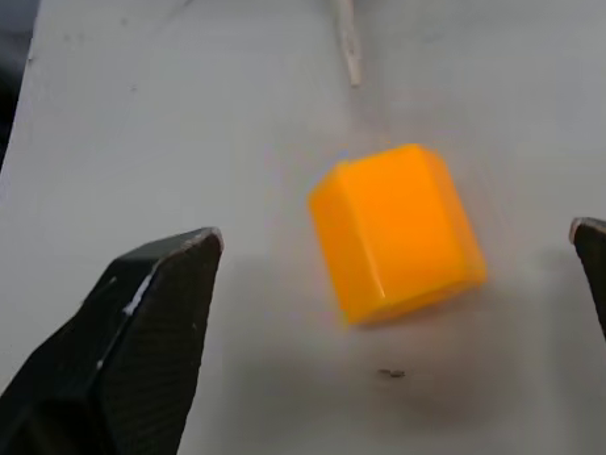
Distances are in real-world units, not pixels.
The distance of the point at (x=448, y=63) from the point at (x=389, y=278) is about 69 millimetres.
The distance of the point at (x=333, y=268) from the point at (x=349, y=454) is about 37 millimetres.
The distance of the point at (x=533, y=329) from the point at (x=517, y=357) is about 7 millimetres.
